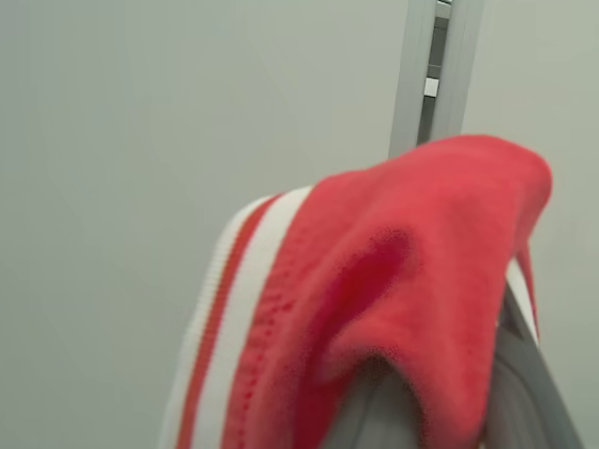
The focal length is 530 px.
How far back from the lens is the point at (550, 250)?
Answer: 65.3 centimetres
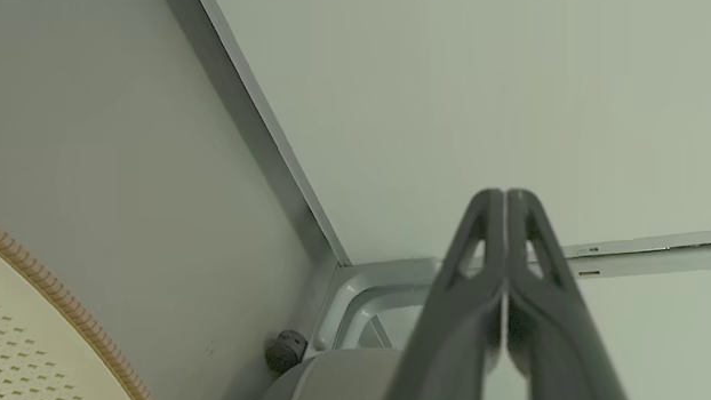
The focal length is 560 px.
How far back from the lens is the point at (60, 34)?
Answer: 63.4 centimetres
